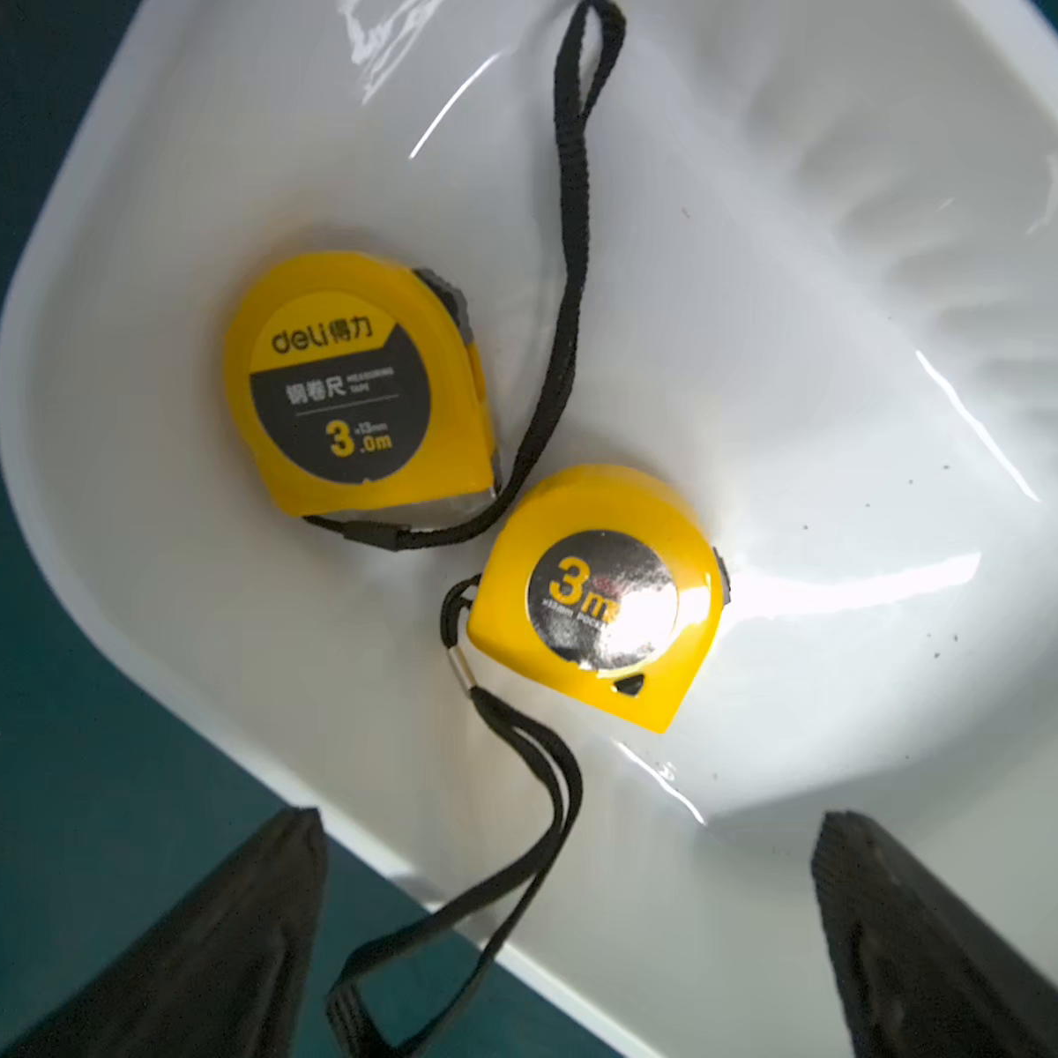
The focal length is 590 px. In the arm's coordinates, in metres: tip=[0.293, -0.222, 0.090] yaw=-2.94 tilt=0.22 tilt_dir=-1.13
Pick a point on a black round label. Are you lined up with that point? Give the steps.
Black round label: at (601, 585)
Going straight down, the gripper lands at: (584, 676)
Error right in the picture: about 0.004 m
Error up in the picture: about 0.023 m
Picture right, in the arm's axes = (cos(yaw), sin(yaw)) = (cos(-2.94), sin(-2.94)) = (-0.980, -0.200)
Picture up, in the arm's axes = (-sin(yaw), cos(yaw)) = (0.200, -0.980)
Move = error right * picture right + error up * picture up = 0.004 * (-0.980, -0.200) + 0.023 * (0.200, -0.980) = (0.001, -0.023) m
Goal = tip + move = (0.293, -0.222) + (0.001, -0.023) = (0.294, -0.245) m
Length of the move = sqrt(0.001^2 + (-0.023)^2) = 0.023 m
Lined up (within 0.02 m)? 0.023 >= 0.02, so no
